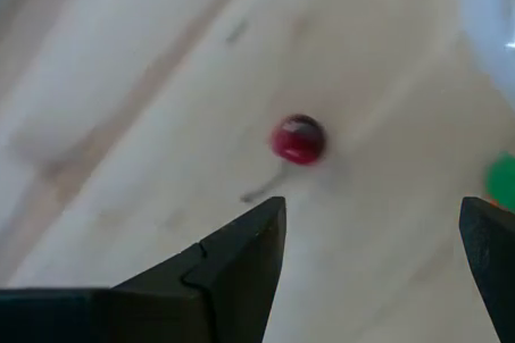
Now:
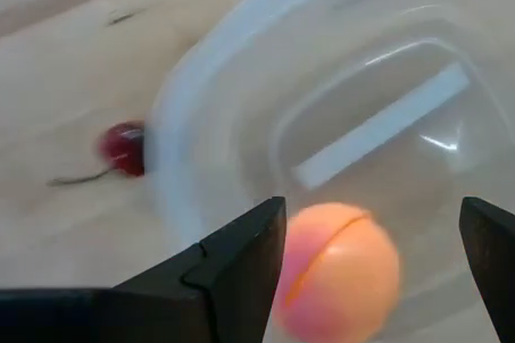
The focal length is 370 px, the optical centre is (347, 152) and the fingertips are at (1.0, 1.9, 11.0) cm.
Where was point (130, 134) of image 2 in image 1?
[290, 128]
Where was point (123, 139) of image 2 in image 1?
[287, 133]
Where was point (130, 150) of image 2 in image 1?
[293, 144]
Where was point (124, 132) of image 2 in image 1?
[286, 127]
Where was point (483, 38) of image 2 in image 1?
out of view
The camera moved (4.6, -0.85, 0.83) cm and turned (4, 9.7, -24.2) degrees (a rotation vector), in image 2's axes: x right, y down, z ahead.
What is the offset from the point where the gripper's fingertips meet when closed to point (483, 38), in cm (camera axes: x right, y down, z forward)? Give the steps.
Same point in image 1: out of view, so can't triangulate
Depth by eye ≈ 17.3 cm
Right of the camera = (x - centre x) × depth / focal length = (483 - 347) × 17.3 / 370 = 6.4 cm
Down from the camera = (y - centre y) × depth / focal length = (38 - 152) × 17.3 / 370 = -5.3 cm
Offset = (right, down, depth) - fingertips = (6.4, -5.3, 17.3) - (1.0, 1.9, 11.0) = (5.4, -7.2, 6.3) cm
If I closed now, would that point be between the fingertips? no
